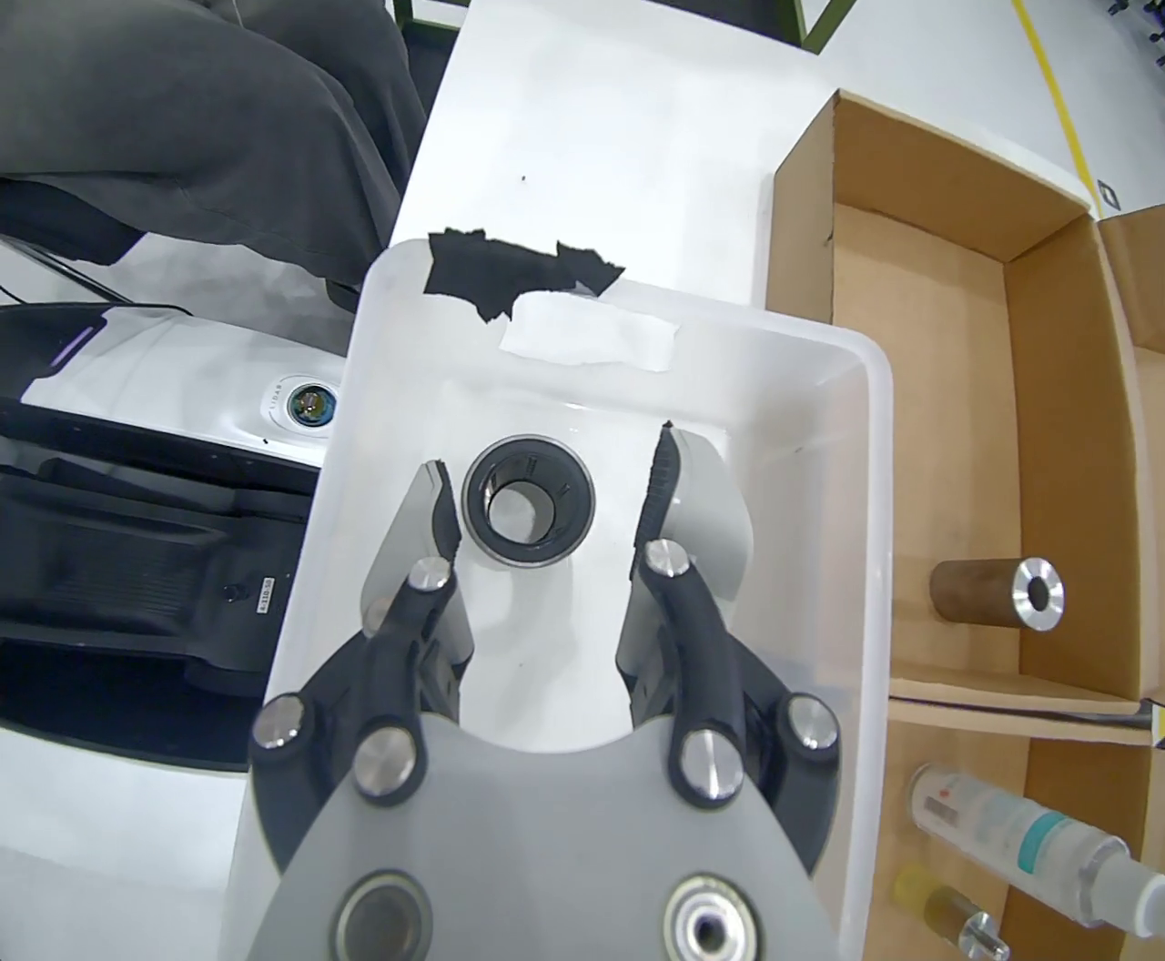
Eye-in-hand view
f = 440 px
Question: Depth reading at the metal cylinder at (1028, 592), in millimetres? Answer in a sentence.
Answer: The distance from the camera to the metal cylinder at (1028, 592) is 208 millimeters.

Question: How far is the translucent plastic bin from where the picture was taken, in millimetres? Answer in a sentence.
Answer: The translucent plastic bin sits 202 millimeters from the camera.

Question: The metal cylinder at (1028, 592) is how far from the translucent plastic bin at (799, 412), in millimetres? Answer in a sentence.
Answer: The direct distance between the translucent plastic bin at (799, 412) and the metal cylinder at (1028, 592) works out to 163 millimeters.

